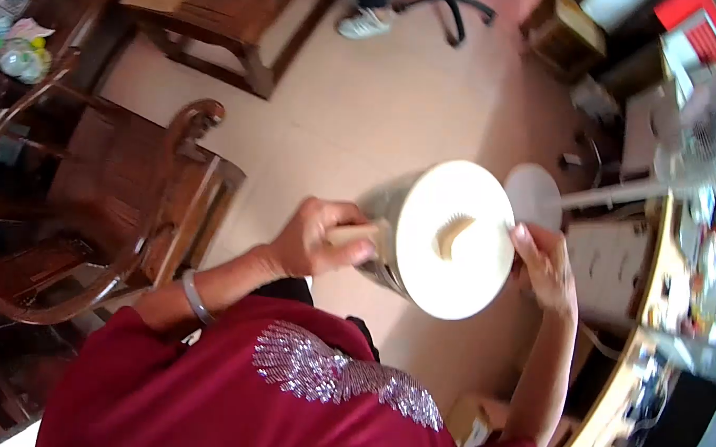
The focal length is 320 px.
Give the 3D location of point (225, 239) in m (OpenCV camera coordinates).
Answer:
(-0.521, 0.068, 1.202)

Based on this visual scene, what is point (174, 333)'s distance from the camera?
0.916 feet

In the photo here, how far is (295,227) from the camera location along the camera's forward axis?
0.30 metres

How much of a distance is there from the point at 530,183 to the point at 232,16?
4.836ft

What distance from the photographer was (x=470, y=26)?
1.36 meters

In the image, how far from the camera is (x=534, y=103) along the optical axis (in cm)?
144.4

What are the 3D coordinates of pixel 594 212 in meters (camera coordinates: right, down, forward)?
(1.224, -0.035, 1.317)

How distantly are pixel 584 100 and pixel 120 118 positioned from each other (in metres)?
2.25

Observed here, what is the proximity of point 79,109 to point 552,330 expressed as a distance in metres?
1.43

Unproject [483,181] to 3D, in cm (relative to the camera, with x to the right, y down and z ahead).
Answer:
(13.2, -4.2, 31.7)

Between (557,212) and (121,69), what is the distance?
7.641ft

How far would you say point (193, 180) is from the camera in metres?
0.82

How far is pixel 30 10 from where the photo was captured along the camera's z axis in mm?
691

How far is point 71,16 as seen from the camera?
2.760 feet

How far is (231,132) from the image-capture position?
1.22 m

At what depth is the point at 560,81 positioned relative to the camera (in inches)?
55.50

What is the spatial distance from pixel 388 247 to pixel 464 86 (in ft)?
4.54

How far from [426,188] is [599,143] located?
5.812ft
